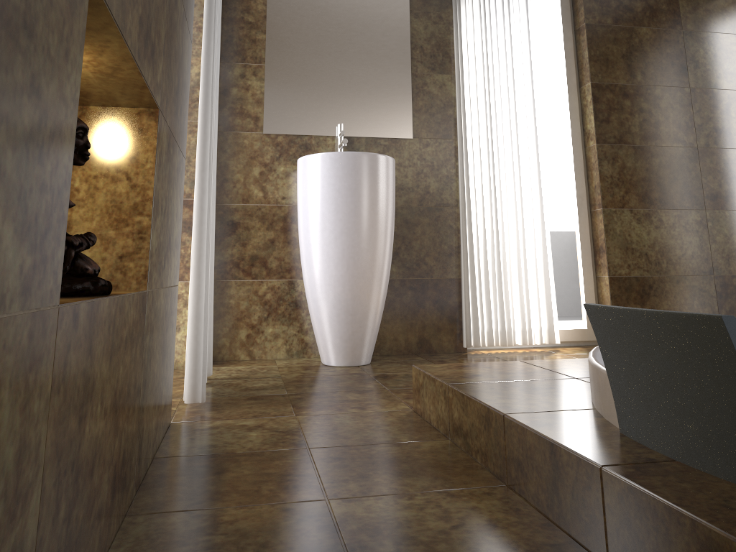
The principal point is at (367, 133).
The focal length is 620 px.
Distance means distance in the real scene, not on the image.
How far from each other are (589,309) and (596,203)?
252 cm

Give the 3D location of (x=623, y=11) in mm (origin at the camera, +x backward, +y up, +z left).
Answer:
(-3661, 719, -1506)

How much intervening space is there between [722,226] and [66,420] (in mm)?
3648

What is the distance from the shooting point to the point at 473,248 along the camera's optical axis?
311cm

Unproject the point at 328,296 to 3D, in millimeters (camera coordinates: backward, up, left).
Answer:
(-2623, -690, 168)

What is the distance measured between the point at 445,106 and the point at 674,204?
140 cm

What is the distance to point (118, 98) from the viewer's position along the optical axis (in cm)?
117

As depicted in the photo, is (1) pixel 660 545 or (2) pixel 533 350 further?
(2) pixel 533 350

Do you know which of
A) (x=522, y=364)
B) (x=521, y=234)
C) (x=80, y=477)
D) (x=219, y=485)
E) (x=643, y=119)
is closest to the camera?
(x=80, y=477)

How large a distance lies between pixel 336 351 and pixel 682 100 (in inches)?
96.7

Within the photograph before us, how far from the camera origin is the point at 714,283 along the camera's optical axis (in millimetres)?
3389

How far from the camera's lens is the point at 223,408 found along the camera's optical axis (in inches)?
71.9

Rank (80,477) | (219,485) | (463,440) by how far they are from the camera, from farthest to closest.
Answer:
(463,440) → (219,485) → (80,477)

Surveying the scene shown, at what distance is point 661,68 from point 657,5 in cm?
40

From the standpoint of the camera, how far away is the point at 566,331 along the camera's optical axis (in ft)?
10.7

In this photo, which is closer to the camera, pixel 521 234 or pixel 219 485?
pixel 219 485

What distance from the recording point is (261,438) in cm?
149

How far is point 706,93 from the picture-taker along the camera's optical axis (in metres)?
3.65

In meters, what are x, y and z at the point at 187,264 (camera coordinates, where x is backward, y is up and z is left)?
(-2.70, -0.57, 0.79)

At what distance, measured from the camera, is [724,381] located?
0.78 metres

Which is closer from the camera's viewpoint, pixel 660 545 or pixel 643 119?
pixel 660 545

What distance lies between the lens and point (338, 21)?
3.29 meters

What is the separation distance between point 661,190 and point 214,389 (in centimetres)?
259
